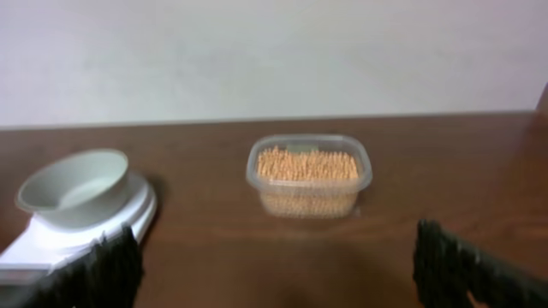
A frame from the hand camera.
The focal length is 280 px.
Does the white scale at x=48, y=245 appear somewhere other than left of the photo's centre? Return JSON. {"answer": "no"}
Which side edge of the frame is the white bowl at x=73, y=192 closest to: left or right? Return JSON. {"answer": "left"}
